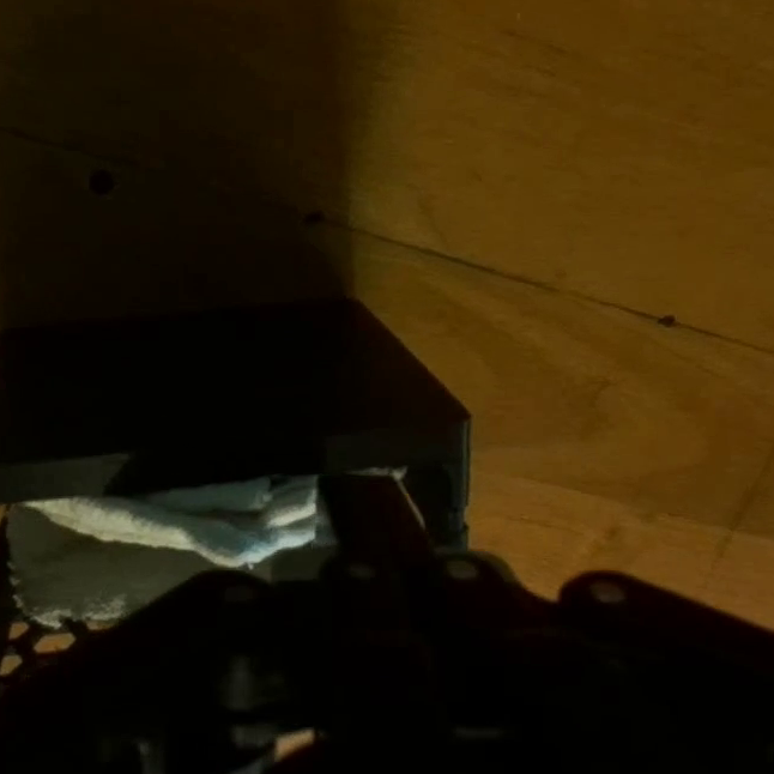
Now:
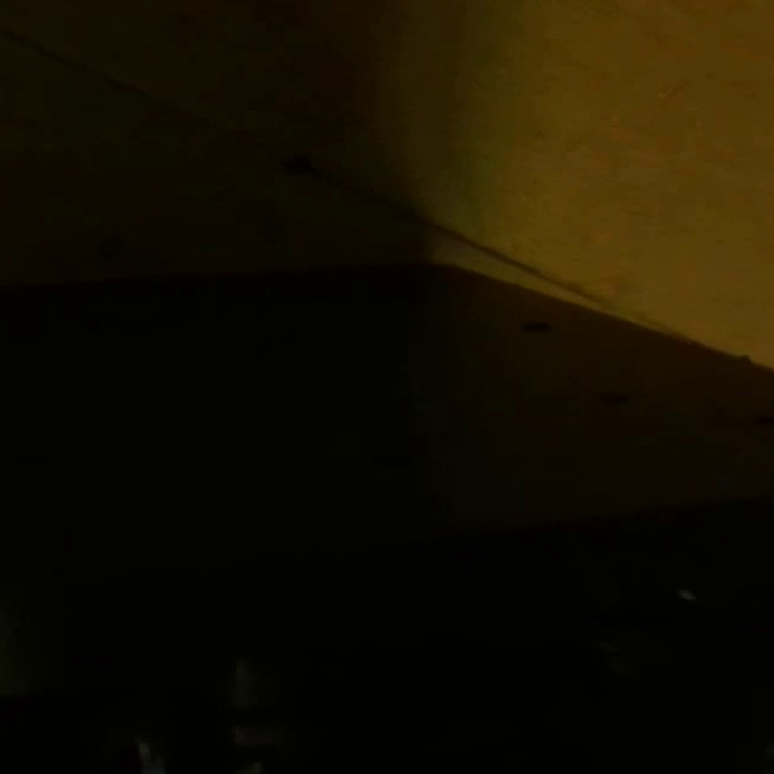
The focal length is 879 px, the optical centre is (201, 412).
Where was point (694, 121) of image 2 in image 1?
[599, 157]
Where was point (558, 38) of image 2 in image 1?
[486, 117]
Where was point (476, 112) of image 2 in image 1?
[432, 171]
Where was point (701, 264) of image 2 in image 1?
[621, 254]
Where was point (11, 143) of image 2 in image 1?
[135, 225]
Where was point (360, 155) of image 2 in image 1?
[354, 207]
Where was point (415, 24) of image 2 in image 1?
[382, 122]
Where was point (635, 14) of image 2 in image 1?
[542, 94]
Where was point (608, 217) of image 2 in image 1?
[541, 229]
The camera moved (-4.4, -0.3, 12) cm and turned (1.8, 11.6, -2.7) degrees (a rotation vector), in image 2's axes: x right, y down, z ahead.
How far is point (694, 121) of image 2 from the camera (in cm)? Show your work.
Same point in image 1: (599, 157)
Lens distortion: small
With the camera's turn undone = (599, 157) rotated by (-1.8, -11.6, 2.7) degrees = (408, 216)
Shift in x = 408 - 694 = -286 px
Pixels from centre = 408 - 201 = 207 px
Depth = (focal length * move right - pixels from centre * move ahead) / shift = (879 * (-4.4) - 207 * 12) / (-286) = (-3867.6 - 2484) / (-286) = -6351.6 / (-286) = 22.2 cm
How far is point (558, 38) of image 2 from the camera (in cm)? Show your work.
Same point in image 1: (486, 117)
Lens distortion: small
With the camera's turn undone = (486, 117) rotated by (-1.8, -11.6, 2.7) degrees = (309, 169)
Shift in x = 309 - 558 = -249 px
Pixels from centre = 309 - 201 = 108 px
Depth = (focal length * move right - pixels from centre * move ahead) / shift = (879 * (-4.4) - 108 * 12) / (-249) = (-3867.6 - 1296) / (-249) = -5163.6 / (-249) = 20.7 cm
